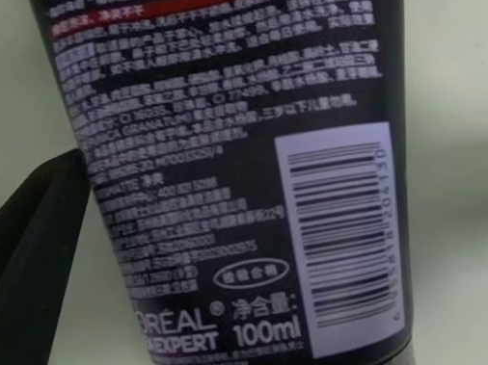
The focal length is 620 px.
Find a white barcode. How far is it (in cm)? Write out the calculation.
Location: (338, 186)
Endpoints: (331, 129), (364, 344)
Span in the image = sqrt((364 - 331)^2 + (344 - 129)^2) = 218 px
Actual span ≈ 3.6 cm
Depth = focal length * actual span / span in the image = 620 * 3.6 / 218 = 10.2 cm
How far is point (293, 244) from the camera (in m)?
0.100
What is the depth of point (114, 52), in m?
0.110
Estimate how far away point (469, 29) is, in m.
0.125
